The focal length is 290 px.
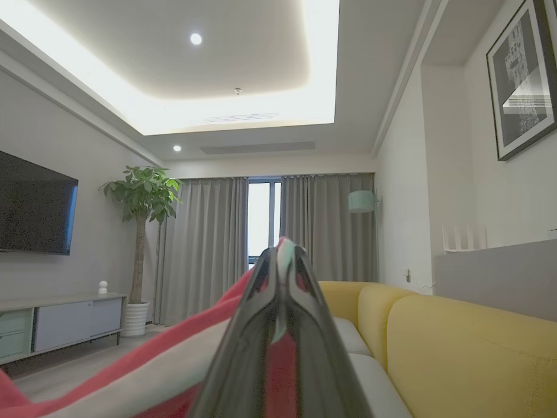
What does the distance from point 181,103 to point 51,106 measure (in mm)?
1166

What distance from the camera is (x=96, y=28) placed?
2.23m

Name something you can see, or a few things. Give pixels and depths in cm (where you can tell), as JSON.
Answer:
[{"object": "garment", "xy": [155, 379]}, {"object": "yellow sofa", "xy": [493, 344], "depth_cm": 57.1}]

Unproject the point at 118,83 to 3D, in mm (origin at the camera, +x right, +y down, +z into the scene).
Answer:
(-1545, -1210, 2880)

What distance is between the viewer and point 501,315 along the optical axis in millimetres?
719

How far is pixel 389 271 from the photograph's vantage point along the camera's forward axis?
290.1 cm

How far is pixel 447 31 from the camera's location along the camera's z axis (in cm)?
170.0

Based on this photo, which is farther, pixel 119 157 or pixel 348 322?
pixel 119 157

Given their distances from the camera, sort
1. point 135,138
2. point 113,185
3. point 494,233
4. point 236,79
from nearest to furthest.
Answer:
point 494,233
point 236,79
point 113,185
point 135,138

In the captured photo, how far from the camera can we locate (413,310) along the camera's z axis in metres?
1.15

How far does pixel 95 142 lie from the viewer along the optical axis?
3118mm

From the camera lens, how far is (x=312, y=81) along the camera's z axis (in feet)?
9.00

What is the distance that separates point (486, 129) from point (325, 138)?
2027mm

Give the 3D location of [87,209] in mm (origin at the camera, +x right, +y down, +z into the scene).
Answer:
(-1910, 9, 2913)

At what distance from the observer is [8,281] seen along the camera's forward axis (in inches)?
82.36

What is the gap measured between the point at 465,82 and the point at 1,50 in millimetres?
3318

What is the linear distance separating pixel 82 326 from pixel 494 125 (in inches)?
124.88

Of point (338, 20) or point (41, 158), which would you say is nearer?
point (338, 20)
